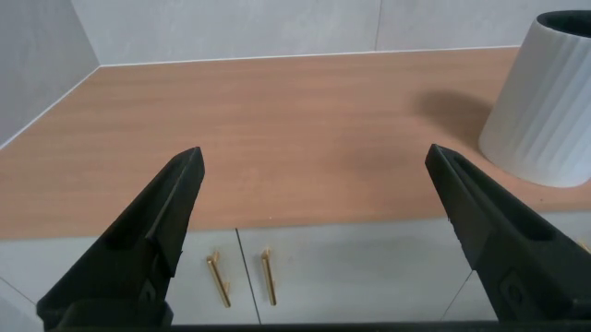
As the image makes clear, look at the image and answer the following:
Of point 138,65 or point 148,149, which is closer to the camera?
point 148,149

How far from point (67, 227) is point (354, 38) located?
2.575 ft

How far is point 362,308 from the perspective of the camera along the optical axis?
0.657 metres

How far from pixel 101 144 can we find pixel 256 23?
49.3 centimetres

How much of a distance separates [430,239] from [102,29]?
3.019ft

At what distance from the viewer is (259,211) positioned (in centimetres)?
41.6

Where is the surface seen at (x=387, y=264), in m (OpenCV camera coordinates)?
(0.157, 0.159, 0.510)

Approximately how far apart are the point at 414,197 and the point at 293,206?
173mm

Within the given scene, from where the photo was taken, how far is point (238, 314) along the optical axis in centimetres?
63.8

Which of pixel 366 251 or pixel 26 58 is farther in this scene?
pixel 26 58

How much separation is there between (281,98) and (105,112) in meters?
0.379

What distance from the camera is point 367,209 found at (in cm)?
41.4

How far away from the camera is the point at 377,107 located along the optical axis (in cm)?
62.7

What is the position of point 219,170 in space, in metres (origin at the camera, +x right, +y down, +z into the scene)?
(-0.122, 0.000, 0.487)

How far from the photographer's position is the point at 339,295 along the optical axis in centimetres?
59.4

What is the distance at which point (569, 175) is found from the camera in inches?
16.59

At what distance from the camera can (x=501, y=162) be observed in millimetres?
466

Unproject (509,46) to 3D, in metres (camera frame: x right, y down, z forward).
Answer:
(0.638, -0.368, 0.888)

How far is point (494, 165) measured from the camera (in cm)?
47.9

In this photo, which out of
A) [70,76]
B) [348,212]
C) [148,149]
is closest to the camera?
[348,212]

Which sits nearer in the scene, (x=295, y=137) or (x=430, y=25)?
(x=295, y=137)

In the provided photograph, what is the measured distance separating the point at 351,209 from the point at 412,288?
0.298 meters

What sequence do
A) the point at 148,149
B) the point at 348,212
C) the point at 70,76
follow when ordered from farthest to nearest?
the point at 70,76 → the point at 148,149 → the point at 348,212
